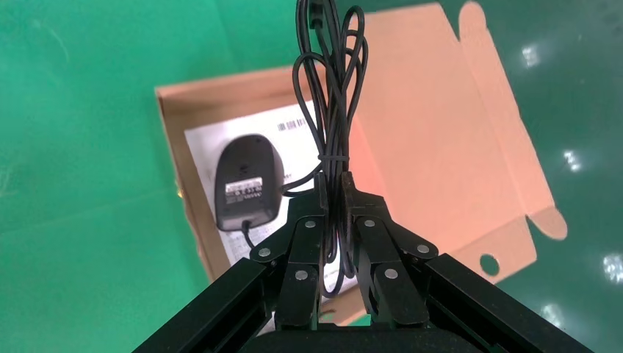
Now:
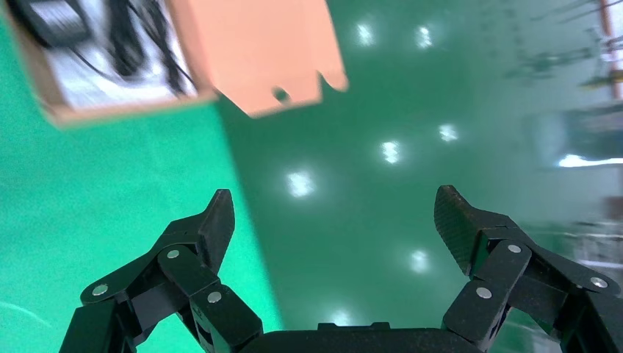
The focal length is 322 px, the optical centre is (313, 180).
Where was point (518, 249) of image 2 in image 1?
on the gripper
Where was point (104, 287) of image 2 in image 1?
on the gripper
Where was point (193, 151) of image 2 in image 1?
hidden
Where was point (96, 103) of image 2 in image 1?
hidden
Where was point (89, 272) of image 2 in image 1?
out of view
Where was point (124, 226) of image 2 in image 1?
out of view
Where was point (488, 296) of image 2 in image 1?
on the gripper
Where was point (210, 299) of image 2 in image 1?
on the gripper
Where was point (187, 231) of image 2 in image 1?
on the gripper
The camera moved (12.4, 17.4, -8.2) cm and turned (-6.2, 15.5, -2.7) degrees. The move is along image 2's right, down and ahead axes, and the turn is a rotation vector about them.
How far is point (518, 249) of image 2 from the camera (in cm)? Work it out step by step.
Same point in image 1: it moves with the camera, so can't triangulate
Depth by eye ≈ 9.8 cm
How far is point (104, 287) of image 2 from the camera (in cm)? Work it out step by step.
Same point in image 1: it moves with the camera, so can't triangulate
Depth by eye ≈ 8.9 cm
